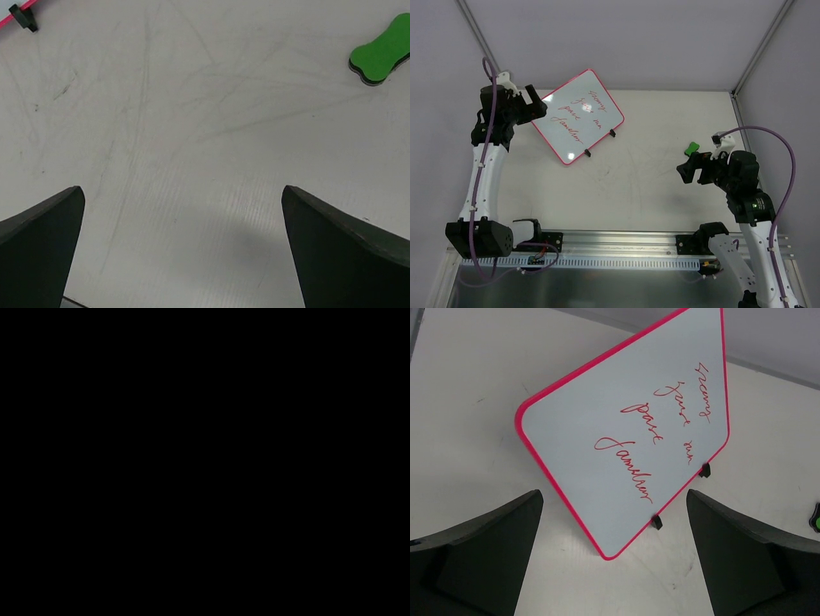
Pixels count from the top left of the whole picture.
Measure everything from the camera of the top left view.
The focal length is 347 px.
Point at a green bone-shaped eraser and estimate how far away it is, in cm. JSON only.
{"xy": [391, 48], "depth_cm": 32.9}
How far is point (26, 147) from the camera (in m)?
0.452
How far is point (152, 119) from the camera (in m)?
0.407
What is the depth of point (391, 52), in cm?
32.9
